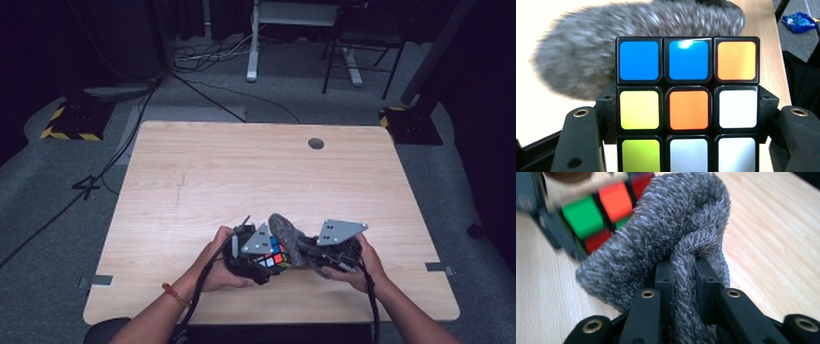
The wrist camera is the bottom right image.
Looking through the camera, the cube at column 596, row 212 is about 10.4 cm away.
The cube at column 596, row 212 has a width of 2.0 cm.
